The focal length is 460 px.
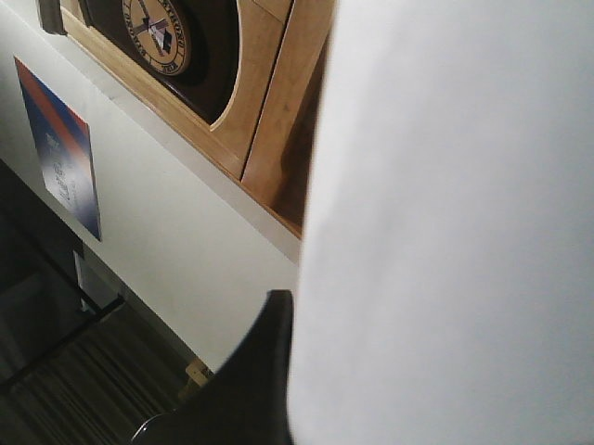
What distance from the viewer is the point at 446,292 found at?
6.1 centimetres

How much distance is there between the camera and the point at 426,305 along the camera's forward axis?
0.06 m

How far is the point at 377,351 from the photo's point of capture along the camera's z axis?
7.0 centimetres

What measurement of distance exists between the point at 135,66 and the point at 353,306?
1.06 meters

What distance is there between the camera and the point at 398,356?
67 mm

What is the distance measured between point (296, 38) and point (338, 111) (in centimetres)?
64.5

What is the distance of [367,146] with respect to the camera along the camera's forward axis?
6.6cm

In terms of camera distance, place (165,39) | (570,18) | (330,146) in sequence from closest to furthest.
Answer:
(570,18) < (330,146) < (165,39)

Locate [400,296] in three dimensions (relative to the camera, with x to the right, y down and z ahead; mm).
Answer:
(14, 12, 64)

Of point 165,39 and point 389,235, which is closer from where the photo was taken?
point 389,235

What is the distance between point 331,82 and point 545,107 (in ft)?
0.10

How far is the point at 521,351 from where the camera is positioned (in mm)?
60

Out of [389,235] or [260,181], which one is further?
[260,181]

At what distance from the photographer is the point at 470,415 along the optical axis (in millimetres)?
65

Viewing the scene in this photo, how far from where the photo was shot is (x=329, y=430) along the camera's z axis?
7.6 centimetres

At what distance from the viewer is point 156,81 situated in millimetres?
981

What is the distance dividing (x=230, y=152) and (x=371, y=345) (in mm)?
887

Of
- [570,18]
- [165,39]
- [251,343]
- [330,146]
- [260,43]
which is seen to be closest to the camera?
[570,18]

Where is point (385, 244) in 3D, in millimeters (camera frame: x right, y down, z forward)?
(12, 5, 63)

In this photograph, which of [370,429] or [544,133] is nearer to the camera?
[544,133]

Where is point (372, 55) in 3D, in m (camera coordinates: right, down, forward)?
(0.010, -0.021, 0.064)

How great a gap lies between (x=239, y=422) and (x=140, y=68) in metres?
1.04

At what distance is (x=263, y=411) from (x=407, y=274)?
0.112ft
